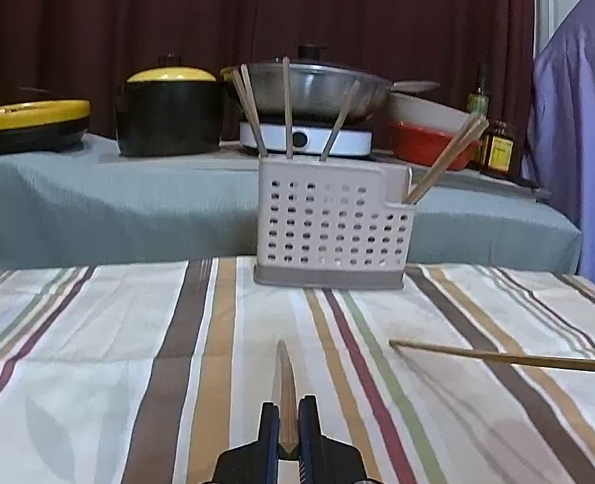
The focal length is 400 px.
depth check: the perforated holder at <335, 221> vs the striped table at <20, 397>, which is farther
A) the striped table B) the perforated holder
B
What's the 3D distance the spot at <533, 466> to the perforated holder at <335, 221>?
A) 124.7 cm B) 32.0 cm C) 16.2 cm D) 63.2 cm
B
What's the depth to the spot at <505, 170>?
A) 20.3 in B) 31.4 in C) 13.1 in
B
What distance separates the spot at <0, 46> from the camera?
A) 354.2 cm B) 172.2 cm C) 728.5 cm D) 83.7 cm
D
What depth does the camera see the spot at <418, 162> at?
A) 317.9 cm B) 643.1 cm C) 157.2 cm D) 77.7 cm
D
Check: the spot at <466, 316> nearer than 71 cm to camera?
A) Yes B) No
A
